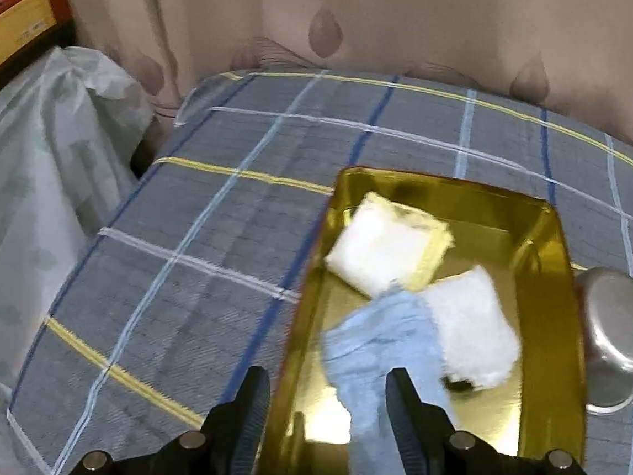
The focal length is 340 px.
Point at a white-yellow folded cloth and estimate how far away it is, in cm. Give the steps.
Location: (387, 244)
Edges: (363, 295), (411, 206)
Apparent size = √((411 − 363)² + (295 − 206)²) = 101 px
Actual size ≈ 7.3 cm
Distance = focal length × actual size ÷ apparent size = 340 × 7.3 ÷ 101 = 24.6 cm
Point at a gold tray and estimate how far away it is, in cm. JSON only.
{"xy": [561, 289], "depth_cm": 19.3}
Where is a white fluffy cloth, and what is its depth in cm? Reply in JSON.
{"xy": [475, 333], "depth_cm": 17.4}
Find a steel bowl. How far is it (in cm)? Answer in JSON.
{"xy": [613, 338], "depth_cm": 16.8}
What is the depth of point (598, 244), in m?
0.253
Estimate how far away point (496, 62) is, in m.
0.321
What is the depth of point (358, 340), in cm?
19.1
